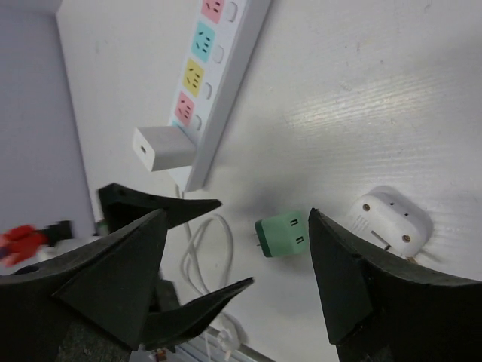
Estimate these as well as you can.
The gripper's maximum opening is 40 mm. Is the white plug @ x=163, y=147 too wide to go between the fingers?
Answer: yes
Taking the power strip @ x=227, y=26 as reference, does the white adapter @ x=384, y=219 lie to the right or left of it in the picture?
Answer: right
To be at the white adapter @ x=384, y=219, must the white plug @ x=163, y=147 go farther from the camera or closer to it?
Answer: closer
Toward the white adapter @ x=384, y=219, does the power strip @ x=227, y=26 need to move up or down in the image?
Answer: down
